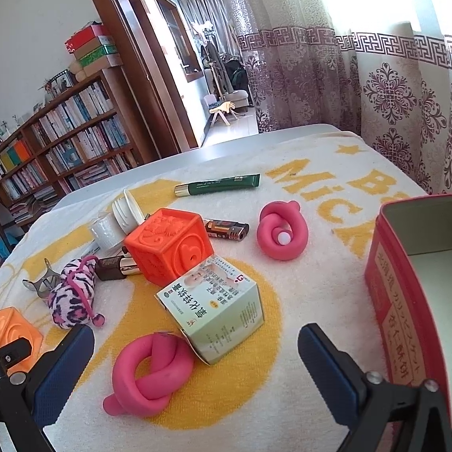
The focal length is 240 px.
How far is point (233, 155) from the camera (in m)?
0.433
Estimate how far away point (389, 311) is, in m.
0.109
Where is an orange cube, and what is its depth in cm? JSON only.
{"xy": [172, 241], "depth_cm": 18.6}
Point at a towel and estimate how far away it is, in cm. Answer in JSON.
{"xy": [251, 427], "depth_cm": 11.1}
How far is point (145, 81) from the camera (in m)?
1.193
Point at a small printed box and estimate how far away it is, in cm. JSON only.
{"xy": [214, 302], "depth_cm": 13.6}
